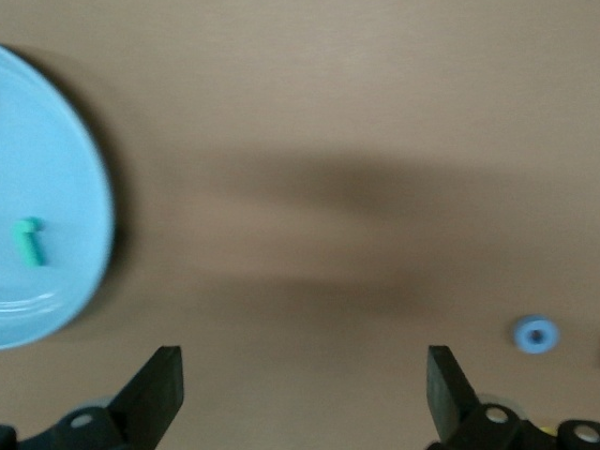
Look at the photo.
**Question:** How far is the blue plate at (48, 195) from the end of the gripper fingers? [cm] Answer in JSON.
**Answer:** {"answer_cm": 20.2}

